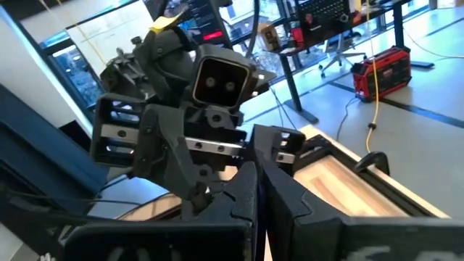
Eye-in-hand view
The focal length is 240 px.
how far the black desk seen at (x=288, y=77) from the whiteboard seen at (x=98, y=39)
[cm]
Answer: 225.2 cm
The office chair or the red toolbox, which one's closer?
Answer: The red toolbox
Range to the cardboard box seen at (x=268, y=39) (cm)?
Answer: 241.5 cm
